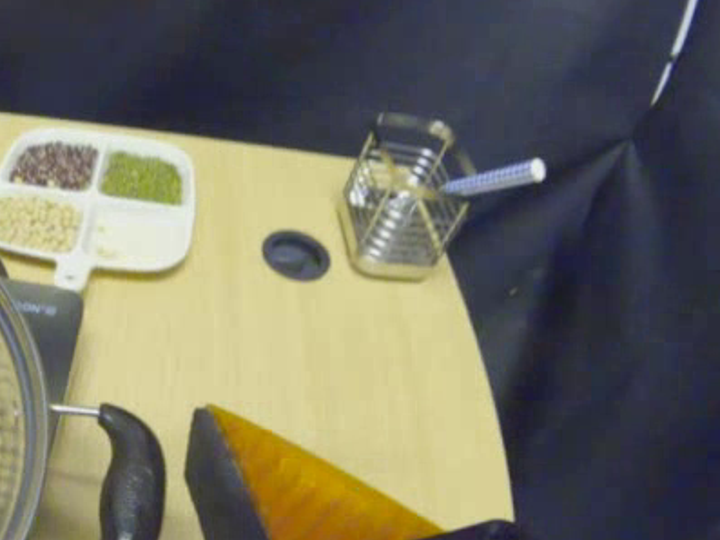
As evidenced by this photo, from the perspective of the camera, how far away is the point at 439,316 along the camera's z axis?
444 mm

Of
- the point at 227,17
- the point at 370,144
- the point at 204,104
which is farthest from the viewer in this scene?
the point at 204,104

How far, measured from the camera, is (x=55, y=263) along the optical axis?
13.66 inches

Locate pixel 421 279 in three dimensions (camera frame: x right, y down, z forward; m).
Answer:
(0.050, 0.010, 0.466)

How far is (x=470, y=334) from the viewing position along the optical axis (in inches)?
17.37

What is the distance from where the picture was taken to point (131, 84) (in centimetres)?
54.0

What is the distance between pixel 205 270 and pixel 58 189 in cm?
13.4

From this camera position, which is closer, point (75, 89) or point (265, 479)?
point (265, 479)

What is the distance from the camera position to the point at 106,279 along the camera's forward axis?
0.357 meters

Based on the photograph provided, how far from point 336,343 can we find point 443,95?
369 millimetres

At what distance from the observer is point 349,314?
414 millimetres

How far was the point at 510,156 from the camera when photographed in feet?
2.307

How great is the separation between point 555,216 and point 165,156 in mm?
552

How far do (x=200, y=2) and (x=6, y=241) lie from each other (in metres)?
0.325

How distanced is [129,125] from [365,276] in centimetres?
33.6

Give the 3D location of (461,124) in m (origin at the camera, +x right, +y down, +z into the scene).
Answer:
(0.128, -0.177, 0.656)

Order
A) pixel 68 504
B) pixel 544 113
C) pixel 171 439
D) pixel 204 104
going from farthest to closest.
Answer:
1. pixel 544 113
2. pixel 204 104
3. pixel 171 439
4. pixel 68 504

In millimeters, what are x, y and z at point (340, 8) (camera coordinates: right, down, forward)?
(2, -282, 527)

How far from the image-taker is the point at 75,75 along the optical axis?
51.5 centimetres

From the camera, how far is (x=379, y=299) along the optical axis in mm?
436

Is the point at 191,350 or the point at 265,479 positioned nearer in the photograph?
the point at 265,479

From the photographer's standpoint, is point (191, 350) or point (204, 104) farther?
point (204, 104)

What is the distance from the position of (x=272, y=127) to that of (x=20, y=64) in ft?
0.931
